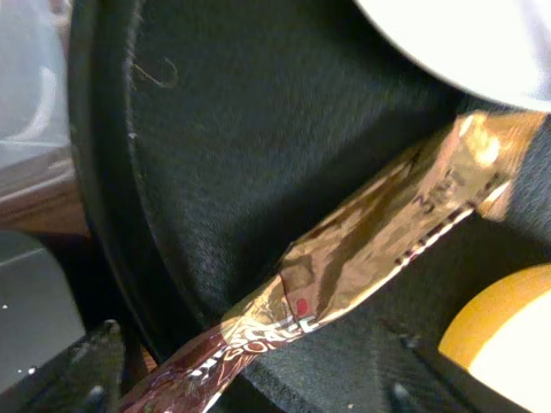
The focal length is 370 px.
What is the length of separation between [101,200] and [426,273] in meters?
0.134

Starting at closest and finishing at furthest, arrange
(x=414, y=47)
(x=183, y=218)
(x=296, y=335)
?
1. (x=296, y=335)
2. (x=414, y=47)
3. (x=183, y=218)

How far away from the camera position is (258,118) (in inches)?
6.12

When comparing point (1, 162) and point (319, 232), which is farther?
point (1, 162)

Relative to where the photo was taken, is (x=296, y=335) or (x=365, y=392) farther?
(x=365, y=392)

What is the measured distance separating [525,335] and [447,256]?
0.136 feet

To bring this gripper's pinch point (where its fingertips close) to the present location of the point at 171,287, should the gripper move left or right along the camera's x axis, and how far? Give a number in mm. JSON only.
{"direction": "left", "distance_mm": 38}

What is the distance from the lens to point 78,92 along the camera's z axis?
14.2 cm

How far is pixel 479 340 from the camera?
4.91 inches

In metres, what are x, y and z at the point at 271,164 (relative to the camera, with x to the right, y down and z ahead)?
(-0.002, -0.017, 0.156)

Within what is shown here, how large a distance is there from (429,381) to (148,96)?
0.145m

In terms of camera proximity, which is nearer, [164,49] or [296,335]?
[296,335]

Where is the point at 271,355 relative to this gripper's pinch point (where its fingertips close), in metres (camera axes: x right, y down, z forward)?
(0.005, 0.030, 0.065)

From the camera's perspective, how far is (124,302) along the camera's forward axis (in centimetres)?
14.5

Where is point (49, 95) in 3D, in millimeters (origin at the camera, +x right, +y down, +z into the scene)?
(-98, -48, 156)

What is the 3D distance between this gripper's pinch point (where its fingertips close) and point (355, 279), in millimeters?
41

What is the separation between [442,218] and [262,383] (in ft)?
0.333

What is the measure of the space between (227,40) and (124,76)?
4.7 cm

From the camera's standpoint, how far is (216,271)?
0.159m

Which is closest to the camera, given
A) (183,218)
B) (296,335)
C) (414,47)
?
(296,335)

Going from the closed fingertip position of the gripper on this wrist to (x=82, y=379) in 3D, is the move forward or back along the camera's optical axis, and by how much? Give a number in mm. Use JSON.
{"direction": "back", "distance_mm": 25}

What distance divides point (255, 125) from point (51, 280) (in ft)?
0.384

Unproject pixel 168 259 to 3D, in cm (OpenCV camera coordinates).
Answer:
(-4.7, 2.3, 15.9)

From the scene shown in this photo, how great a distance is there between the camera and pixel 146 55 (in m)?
0.157

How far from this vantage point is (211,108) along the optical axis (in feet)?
0.513

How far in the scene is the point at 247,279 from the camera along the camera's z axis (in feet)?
0.521

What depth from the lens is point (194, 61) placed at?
6.13 inches
